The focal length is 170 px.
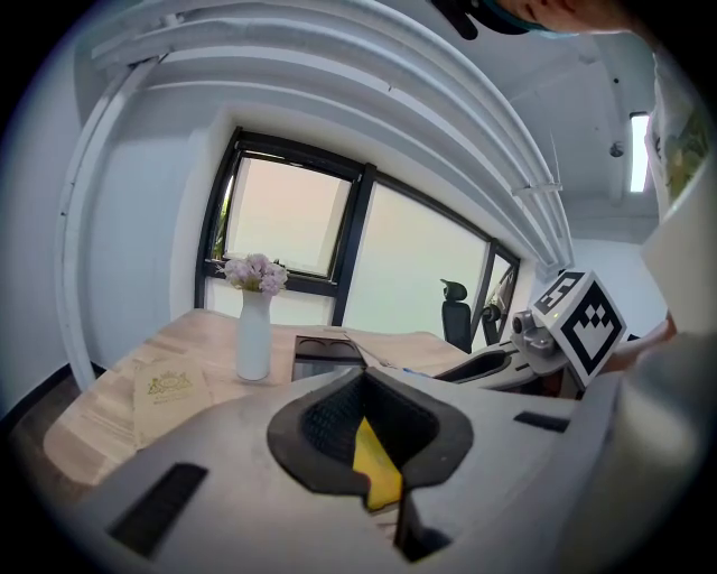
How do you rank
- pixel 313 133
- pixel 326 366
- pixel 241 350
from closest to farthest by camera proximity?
pixel 241 350
pixel 326 366
pixel 313 133

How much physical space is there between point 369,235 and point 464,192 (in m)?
0.824

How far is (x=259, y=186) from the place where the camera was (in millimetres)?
957

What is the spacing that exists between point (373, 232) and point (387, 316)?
0.697 m

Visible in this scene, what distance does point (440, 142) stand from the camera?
0.889m

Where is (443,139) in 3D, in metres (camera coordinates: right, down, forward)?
(0.549, -0.984, 0.853)

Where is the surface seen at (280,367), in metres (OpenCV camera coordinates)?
(-0.239, 0.241, 0.448)

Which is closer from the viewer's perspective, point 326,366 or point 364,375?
point 364,375

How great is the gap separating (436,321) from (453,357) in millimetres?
928

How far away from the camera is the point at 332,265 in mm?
1241

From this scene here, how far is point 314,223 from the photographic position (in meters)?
1.156

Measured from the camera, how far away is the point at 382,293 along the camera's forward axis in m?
1.353

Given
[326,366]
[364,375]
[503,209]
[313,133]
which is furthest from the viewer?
[503,209]

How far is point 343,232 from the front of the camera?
1.096 metres

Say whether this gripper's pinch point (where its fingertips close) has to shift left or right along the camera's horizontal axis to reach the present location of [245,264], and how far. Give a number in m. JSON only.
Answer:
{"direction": "left", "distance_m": 0.256}

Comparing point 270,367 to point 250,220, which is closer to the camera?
point 270,367

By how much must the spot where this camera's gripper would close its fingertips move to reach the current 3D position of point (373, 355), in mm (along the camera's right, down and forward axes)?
(43, 227, 539)

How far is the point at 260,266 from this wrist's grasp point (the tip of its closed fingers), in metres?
0.335

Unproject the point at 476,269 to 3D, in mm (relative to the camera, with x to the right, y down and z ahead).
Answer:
(1384, -200, 1790)

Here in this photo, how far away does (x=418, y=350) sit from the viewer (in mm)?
789

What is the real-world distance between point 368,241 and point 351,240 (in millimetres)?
196

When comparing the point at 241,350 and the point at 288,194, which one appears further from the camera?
the point at 288,194

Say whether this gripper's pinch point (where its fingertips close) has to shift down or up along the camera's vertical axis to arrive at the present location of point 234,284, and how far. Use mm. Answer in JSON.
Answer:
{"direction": "up", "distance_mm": 58}

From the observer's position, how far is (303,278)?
106.6 cm

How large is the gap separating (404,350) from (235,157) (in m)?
1.484

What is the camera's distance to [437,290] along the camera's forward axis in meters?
1.582

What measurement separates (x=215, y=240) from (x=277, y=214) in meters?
0.441
